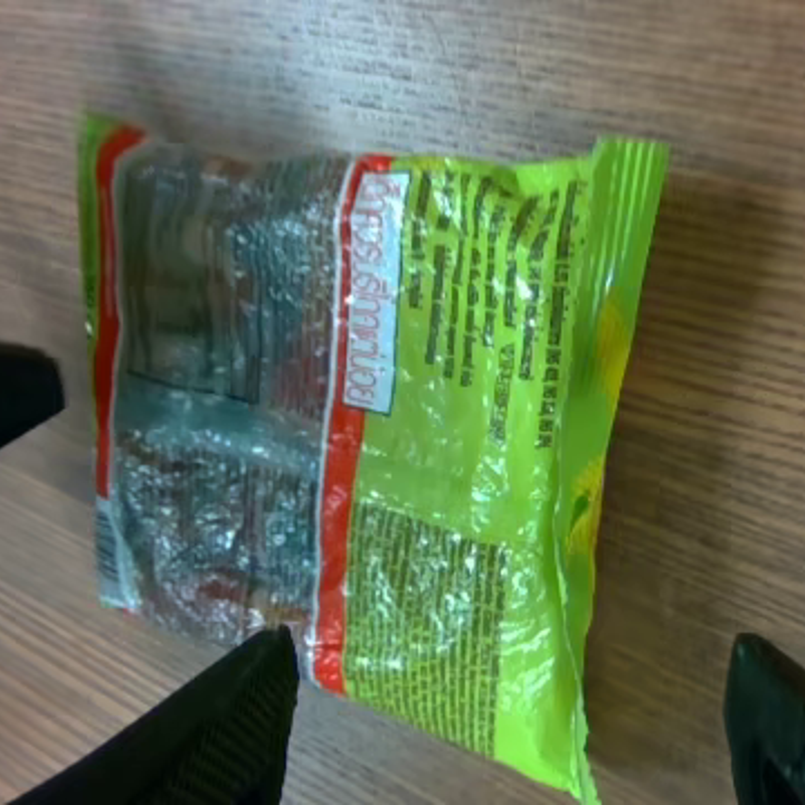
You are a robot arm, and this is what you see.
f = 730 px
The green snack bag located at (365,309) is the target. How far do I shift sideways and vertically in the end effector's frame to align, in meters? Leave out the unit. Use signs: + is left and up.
[+0.029, +0.027]
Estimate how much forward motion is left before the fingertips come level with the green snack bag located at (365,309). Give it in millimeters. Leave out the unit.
69
